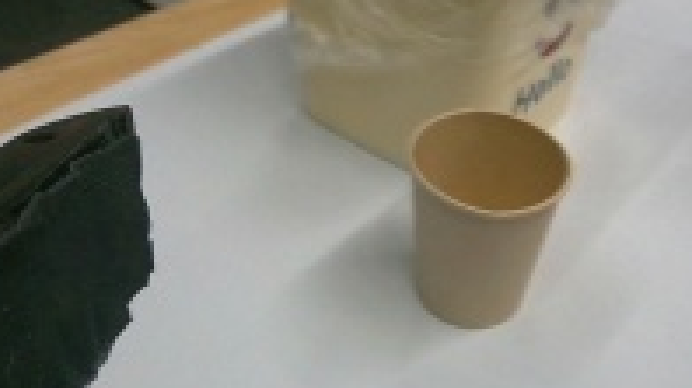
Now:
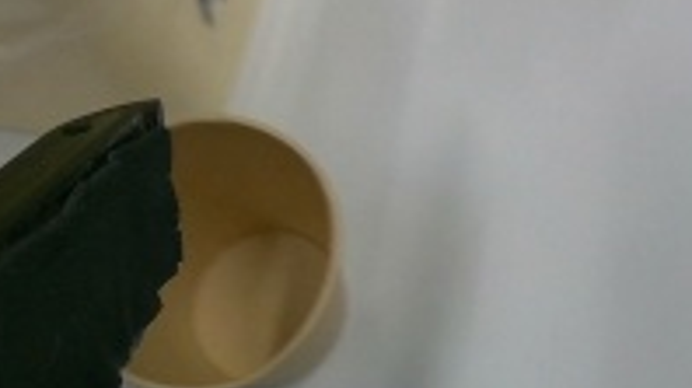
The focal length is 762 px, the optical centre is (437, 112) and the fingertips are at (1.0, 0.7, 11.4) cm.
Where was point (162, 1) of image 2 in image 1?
[508, 73]
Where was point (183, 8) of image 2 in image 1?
[511, 88]
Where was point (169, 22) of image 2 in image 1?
[503, 87]
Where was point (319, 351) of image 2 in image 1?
[493, 319]
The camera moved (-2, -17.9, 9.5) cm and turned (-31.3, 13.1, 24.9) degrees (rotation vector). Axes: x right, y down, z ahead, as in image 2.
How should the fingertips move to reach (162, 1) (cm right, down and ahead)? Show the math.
Same point in image 1: (508, 73)
Lens distortion: small
With the camera's turn undone = (508, 73) rotated by (31.3, -13.1, -24.9) degrees = (196, -387)
Parallax in y = -387 − 1 = -388 px
Pixels from centre = -387 − 112 = -499 px
Depth = (focal length × move down − pixels from centre × move ahead) / parallax = (762 × (-17.9) − (-499) × 9.5) / (-388) = (-13639.8 − (-4740.5)) / (-388) = -8899.3 / (-388) = 22.9 cm
Right of the camera = (x − centre x) × depth / focal length = (162 − 437) × 22.9 / 762 = -8.3 cm
Down from the camera = (y − centre y) × depth / focal length = (1 − 112) × 22.9 / 762 = -3.3 cm
From the fingertips = (right, down, depth) − fingertips = (-8.3, -3.3, 22.9) − (1.0, 0.7, 11.4) = (-9.3, -4.0, 11.5) cm
If I closed now, would that point be between the fingertips? no
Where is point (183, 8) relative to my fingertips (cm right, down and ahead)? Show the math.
Same point in image 1: (511, 88)
Lens distortion: small
With the camera's turn undone = (511, 88) rotated by (31.3, -13.1, -24.9) degrees = (209, -368)
Parallax in y = -368 − 8 = -376 px
Pixels from centre = -368 − 112 = -480 px
Depth = (focal length × move down − pixels from centre × move ahead) / parallax = (762 × (-17.9) − (-480) × 9.5) / (-376) = (-13639.8 − (-4560)) / (-376) = -9079.8 / (-376) = 24.1 cm
Right of the camera = (x − centre x) × depth / focal length = (183 − 437) × 24.1 / 762 = -8.0 cm
Down from the camera = (y − centre y) × depth / focal length = (8 − 112) × 24.1 / 762 = -3.3 cm
From the fingertips = (right, down, depth) − fingertips = (-8.0, -3.3, 24.1) − (1.0, 0.7, 11.4) = (-9.0, -4.0, 12.7) cm
If I closed now, would that point be between the fingertips? no
